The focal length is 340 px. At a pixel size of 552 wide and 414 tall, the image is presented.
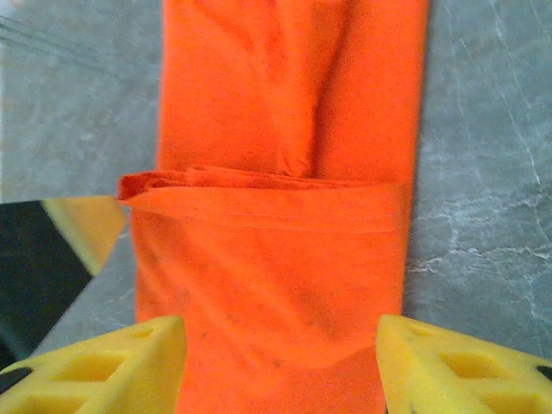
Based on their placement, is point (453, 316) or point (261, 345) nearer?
point (453, 316)

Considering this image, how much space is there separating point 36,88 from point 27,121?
5.1 centimetres

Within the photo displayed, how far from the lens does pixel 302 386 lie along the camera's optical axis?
16.4 cm

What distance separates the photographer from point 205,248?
0.187m

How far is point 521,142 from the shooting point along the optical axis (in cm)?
12.6

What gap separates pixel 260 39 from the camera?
179 mm

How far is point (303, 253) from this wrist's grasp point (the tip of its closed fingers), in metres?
0.070

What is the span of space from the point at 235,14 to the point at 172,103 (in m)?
0.066

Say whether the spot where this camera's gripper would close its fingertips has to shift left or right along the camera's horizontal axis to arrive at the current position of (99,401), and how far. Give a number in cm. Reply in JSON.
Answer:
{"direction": "left", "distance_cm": 3.0}

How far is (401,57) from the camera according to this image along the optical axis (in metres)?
0.146

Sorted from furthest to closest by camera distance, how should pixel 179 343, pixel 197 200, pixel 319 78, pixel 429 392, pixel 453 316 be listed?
pixel 197 200, pixel 319 78, pixel 453 316, pixel 179 343, pixel 429 392

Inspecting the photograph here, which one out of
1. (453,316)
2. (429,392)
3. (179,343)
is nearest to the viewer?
(429,392)

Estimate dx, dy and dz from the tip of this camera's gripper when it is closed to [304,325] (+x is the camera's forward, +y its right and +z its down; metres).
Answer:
(0.065, 0.011, 0.022)

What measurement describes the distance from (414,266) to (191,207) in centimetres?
11.6

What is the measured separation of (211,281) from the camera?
0.185 meters

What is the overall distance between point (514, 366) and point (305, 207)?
0.104 m

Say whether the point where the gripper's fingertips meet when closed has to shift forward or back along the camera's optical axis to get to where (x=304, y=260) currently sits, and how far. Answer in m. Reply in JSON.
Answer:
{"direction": "forward", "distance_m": 0.068}

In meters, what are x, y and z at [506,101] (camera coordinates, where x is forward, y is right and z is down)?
(0.129, 0.088, -0.040)

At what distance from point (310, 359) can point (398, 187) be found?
0.090 m

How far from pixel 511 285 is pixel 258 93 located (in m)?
0.149

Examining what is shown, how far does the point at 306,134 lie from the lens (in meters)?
0.162

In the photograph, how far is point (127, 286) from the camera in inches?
11.49

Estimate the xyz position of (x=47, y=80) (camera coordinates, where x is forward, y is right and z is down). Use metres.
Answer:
(0.410, -0.284, -0.152)

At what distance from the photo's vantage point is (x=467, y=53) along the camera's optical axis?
0.451ft

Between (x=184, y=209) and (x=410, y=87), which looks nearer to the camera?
(x=410, y=87)

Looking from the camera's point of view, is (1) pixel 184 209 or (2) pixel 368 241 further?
(1) pixel 184 209

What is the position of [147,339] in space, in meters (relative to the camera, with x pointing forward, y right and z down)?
(0.076, -0.030, 0.031)
